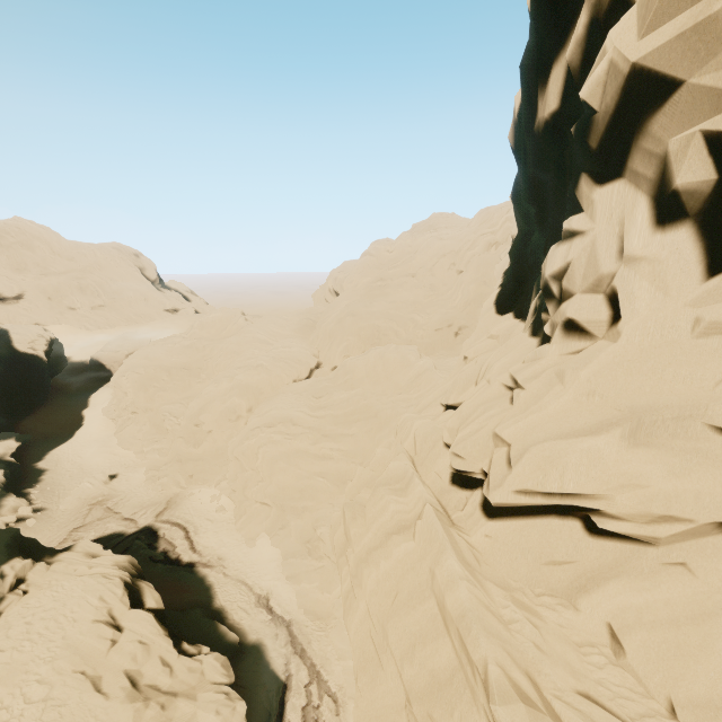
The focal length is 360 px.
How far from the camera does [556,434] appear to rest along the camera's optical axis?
259 inches

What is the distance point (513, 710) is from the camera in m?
4.94

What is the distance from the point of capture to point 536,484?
6246 mm

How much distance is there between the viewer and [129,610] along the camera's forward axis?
18859mm

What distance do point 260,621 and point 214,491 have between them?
15.0m

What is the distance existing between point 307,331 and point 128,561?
1233 inches

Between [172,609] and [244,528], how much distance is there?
7.98m

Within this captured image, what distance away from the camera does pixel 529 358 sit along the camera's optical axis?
29.6 feet

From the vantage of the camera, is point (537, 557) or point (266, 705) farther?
point (266, 705)

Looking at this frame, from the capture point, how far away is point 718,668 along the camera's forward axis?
562cm

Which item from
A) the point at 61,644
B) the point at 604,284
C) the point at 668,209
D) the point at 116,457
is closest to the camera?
the point at 668,209

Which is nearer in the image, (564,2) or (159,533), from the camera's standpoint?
(564,2)

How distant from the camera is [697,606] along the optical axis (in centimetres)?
622

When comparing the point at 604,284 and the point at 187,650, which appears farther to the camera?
the point at 187,650

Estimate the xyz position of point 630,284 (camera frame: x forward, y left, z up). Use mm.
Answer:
(6676, -4976, 1408)

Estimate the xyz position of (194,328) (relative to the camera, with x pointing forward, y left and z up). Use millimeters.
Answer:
(49969, 23032, 4450)

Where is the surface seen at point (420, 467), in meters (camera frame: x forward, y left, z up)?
(11.33, -1.86, -3.35)

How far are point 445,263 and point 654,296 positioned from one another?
120 feet

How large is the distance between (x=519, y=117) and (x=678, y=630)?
39.4 feet

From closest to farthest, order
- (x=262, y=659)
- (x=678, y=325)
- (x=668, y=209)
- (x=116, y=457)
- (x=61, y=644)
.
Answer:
(x=668, y=209)
(x=678, y=325)
(x=61, y=644)
(x=262, y=659)
(x=116, y=457)

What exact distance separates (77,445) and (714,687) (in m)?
59.0

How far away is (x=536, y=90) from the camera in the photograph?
26.9 ft

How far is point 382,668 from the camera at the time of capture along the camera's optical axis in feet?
29.4
